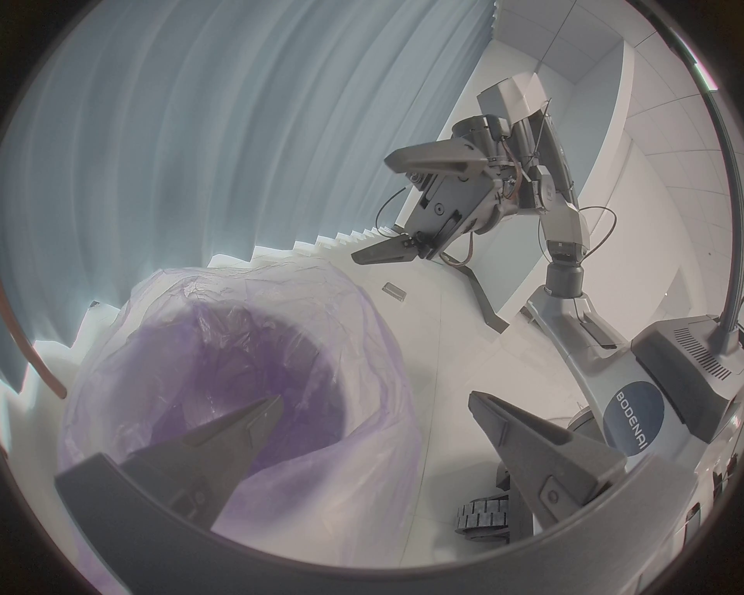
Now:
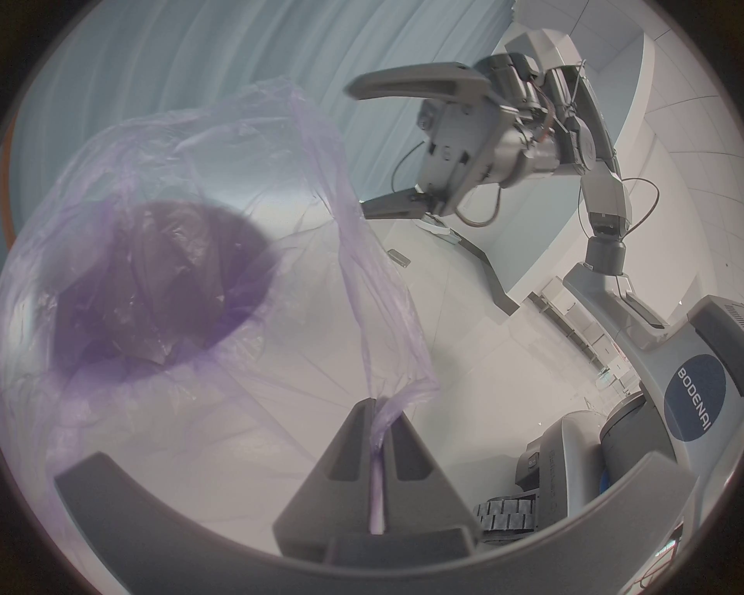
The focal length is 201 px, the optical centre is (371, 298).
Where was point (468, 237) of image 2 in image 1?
[455, 256]
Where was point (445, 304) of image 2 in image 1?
[442, 334]
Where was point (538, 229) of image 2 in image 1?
[522, 248]
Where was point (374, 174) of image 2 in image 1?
[364, 206]
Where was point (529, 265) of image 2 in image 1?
[516, 285]
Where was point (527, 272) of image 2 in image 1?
[515, 291]
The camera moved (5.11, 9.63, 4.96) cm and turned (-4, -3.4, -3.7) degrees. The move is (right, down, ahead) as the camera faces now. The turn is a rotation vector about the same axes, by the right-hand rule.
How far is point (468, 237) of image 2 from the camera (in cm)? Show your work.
In image 1: (455, 256)
Lens distortion: too large to triangulate
Depth ≈ 187.0 cm
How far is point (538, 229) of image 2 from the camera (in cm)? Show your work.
In image 1: (522, 248)
Lens distortion: too large to triangulate
Depth ≈ 103.0 cm
